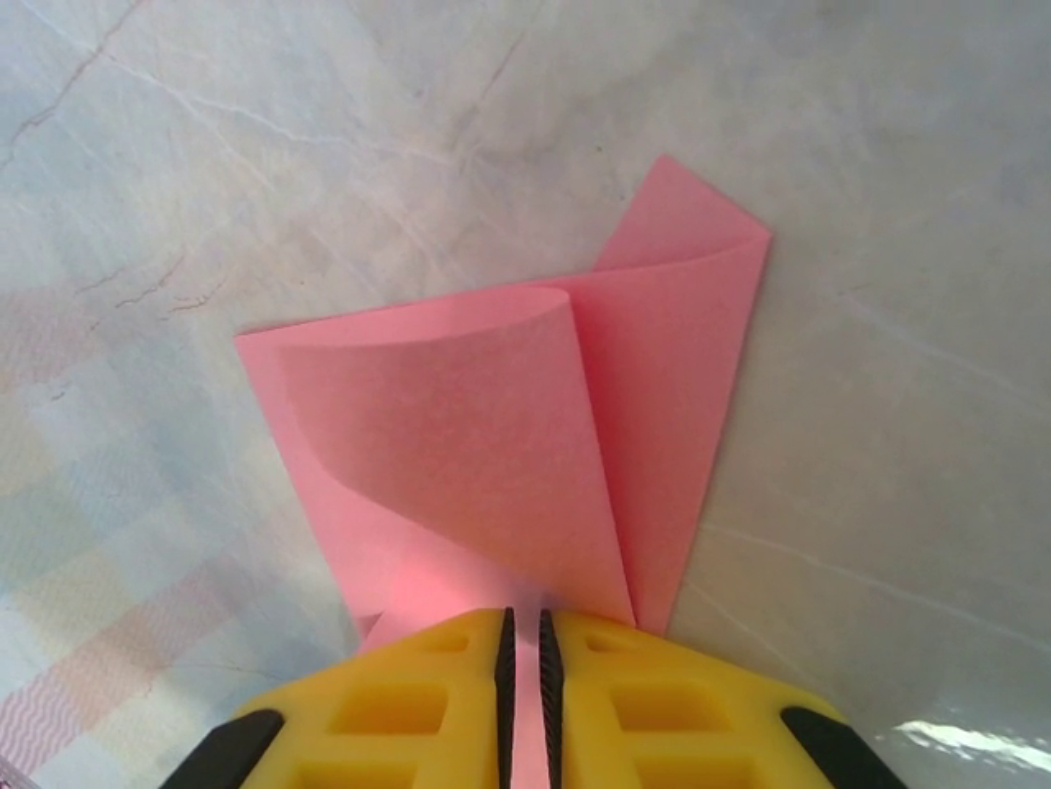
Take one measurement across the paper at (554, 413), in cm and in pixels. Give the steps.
True size ≈ 4.6 cm
Opposite edges: (502, 288), (645, 628)
Size in pixels = √((645 - 502)² + (628 - 288)²) = 369 px
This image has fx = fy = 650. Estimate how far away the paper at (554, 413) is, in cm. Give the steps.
Depth = focal length · true size / size in pixels = 650 · 4.6 / 369 = 8.1 cm
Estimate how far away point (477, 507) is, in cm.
8.8
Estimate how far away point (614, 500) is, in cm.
7.5
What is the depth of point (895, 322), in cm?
5.3
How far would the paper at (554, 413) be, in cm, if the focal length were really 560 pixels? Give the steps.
Depth = focal length · true size / size in pixels = 560 · 4.6 / 369 = 7.0 cm
